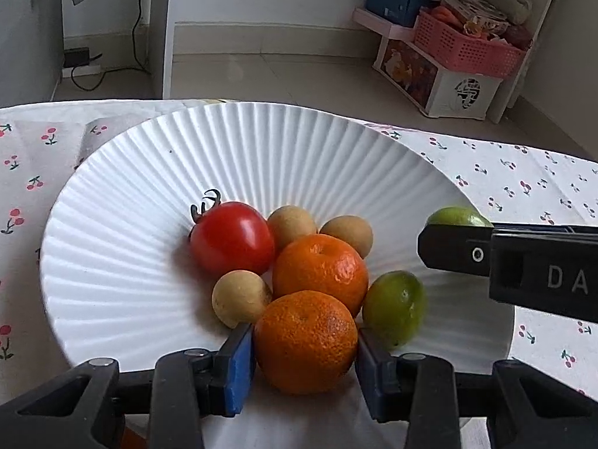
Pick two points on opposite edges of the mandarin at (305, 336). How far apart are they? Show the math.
Actual span ≈ 3.4 cm
Edge pixels: (305, 290), (305, 394)
Span in the image = 394 - 290 = 104 px
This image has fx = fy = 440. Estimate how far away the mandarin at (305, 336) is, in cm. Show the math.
Depth = focal length × actual span / span in the image = 440 × 3.4 / 104 = 14.4 cm
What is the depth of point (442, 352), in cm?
17.3
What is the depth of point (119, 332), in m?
0.149
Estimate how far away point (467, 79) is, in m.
1.097
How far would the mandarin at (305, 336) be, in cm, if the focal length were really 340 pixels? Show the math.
Depth = focal length × actual span / span in the image = 340 × 3.4 / 104 = 11.1 cm
